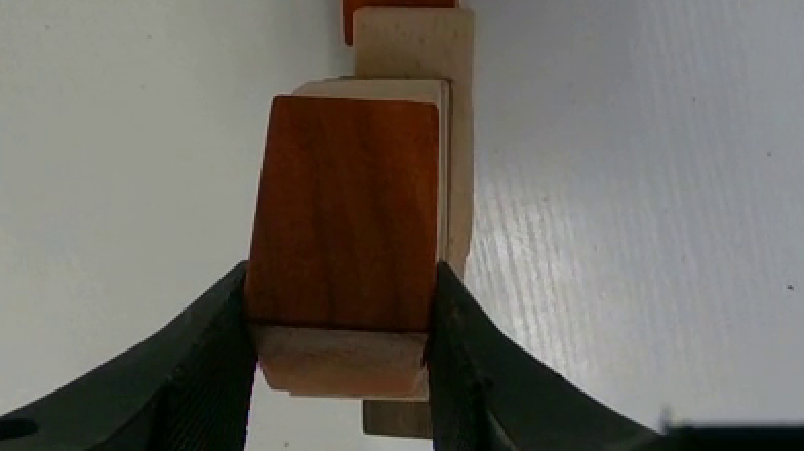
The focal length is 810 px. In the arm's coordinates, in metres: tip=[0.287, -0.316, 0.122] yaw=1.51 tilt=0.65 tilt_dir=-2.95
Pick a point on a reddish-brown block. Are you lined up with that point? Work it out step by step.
Reddish-brown block: pixel (345, 212)
Going straight down, the gripper lands at: (340, 277)
Gap right in the image ≈ 0.004 m
Gap up in the image ≈ 0.016 m
Image right, in the arm's axes = (cos(yaw), sin(yaw)) = (cos(1.51), sin(1.51)) = (0.061, 0.998)
Image up, in the arm's axes = (-sin(yaw), cos(yaw)) = (-0.998, 0.061)
Move = gap right × image right + gap up × image up = 0.004 × (0.061, 0.998) + 0.016 × (-0.998, 0.061) = (-0.016, 0.005) m
Target = tip + move = (0.287, -0.316) + (-0.016, 0.005) = (0.271, -0.311) m
Length of the move = √((-0.016)² + 0.005²) = 0.017 m
Lined up (within 0.02 m)? 0.017 < 0.02, so yes
